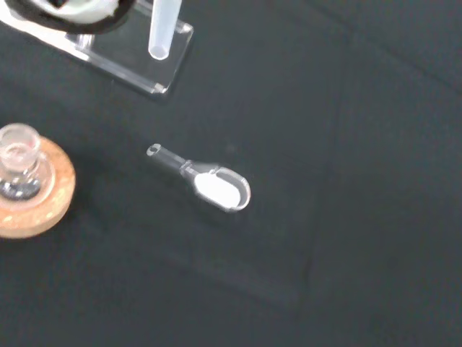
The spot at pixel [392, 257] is 0.0 cm above the table.
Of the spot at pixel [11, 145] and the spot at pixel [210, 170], the spot at pixel [210, 170] is lower.
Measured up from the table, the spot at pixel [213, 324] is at 0.0 cm.
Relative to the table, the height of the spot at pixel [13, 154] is 8.5 cm.
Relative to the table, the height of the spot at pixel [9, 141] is 8.7 cm.
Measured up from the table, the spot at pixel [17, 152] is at 8.5 cm.
